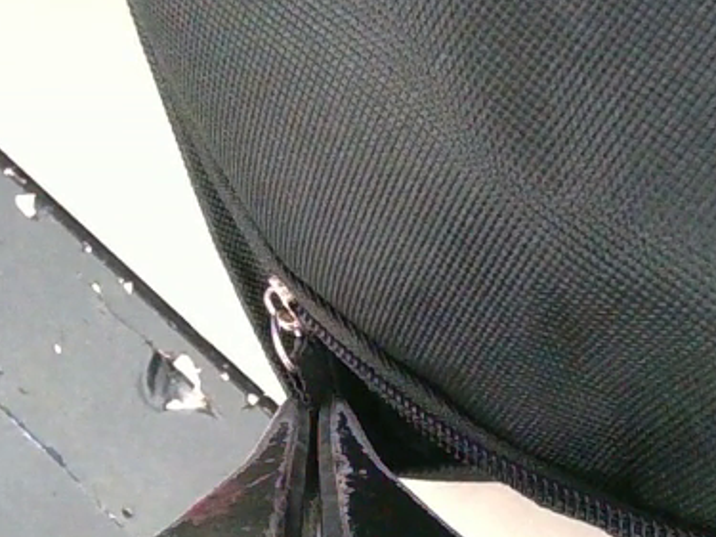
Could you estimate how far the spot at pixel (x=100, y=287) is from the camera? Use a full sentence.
The spot at pixel (x=100, y=287) is at a depth of 21.3 cm.

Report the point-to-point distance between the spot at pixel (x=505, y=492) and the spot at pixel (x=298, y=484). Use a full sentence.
The distance of the spot at pixel (x=505, y=492) from the spot at pixel (x=298, y=484) is about 11.1 cm.

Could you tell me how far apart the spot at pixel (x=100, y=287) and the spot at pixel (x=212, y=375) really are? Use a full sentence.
From the spot at pixel (x=100, y=287) to the spot at pixel (x=212, y=375) it is 4.1 cm.

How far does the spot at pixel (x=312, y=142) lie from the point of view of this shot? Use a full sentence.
The depth at the spot at pixel (x=312, y=142) is 12.9 cm.

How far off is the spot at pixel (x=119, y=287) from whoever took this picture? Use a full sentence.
In this image, the depth of the spot at pixel (x=119, y=287) is roughly 21.1 cm.

